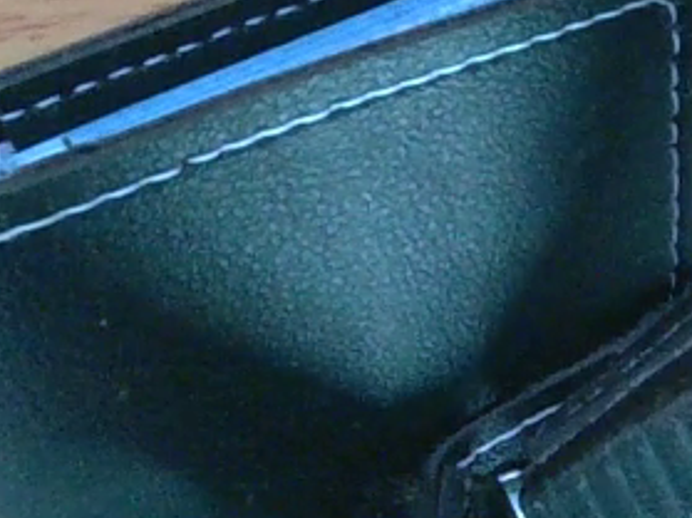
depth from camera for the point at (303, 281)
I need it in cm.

Maybe 8.1cm.

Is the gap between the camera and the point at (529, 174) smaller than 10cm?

Yes

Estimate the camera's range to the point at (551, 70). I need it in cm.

8.0cm from the camera.

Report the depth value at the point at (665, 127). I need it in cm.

Estimated at 8.8cm.

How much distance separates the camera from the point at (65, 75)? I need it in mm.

Approximately 81mm.

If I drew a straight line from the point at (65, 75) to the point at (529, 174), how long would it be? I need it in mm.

It comes to 40mm.

